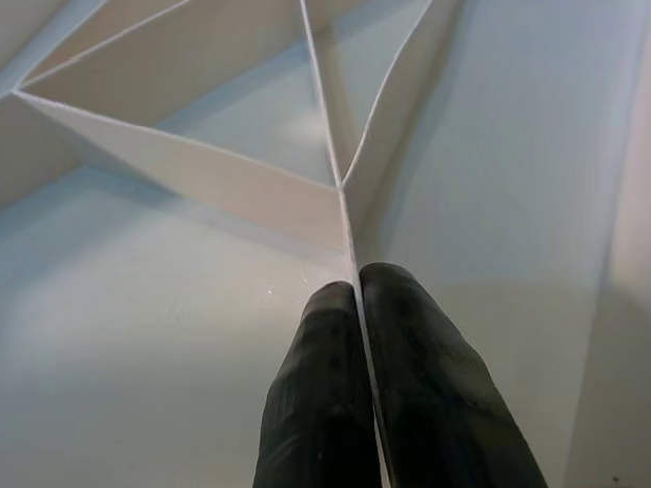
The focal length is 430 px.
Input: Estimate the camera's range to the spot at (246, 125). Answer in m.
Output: 0.168 metres
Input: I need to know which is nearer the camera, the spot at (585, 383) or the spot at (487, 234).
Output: The spot at (585, 383)
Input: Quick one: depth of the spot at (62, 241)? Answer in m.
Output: 0.145 metres
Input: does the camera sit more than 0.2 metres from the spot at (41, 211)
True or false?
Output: False
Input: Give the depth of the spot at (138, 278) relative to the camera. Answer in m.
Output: 0.132 metres
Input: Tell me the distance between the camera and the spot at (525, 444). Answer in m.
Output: 0.061 metres
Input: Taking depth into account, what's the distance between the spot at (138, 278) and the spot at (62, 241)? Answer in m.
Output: 0.036 metres
